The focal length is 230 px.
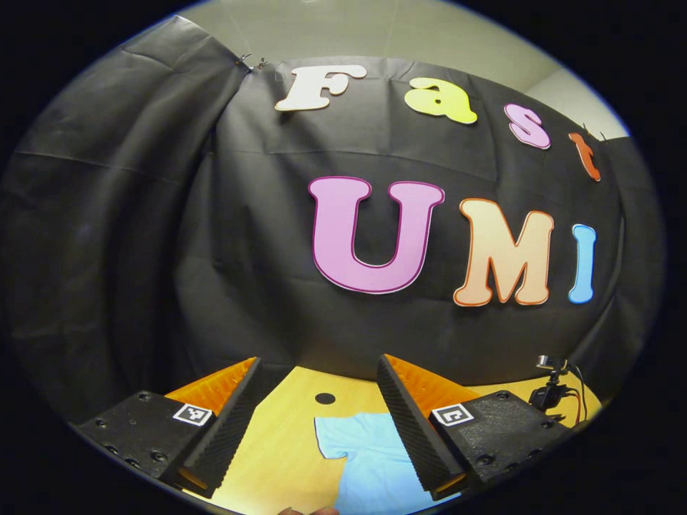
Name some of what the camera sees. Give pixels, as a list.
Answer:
- table [285, 443]
- light blue shirt [371, 458]

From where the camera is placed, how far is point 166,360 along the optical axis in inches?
19.49

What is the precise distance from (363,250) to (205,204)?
1.624 ft

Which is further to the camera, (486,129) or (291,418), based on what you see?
(486,129)

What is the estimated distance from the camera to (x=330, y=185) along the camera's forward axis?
1.764 ft

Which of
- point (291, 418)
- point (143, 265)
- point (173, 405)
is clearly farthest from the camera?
point (143, 265)

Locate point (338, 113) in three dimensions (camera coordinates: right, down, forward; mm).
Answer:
(-5, -490, 558)

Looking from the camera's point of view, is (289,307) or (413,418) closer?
(413,418)

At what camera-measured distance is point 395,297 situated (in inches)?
21.20

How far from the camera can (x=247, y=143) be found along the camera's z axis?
577 millimetres

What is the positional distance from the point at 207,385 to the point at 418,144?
2.169ft

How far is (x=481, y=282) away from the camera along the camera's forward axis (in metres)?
0.49

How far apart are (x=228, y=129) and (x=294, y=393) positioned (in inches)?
36.50

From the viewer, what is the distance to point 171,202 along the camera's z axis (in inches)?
19.32

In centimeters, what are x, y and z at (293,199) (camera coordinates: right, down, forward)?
(-12.7, -16.8, 55.7)

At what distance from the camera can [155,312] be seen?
18.54 inches

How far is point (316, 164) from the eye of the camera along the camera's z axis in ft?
1.80

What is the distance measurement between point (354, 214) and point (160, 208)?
523 mm
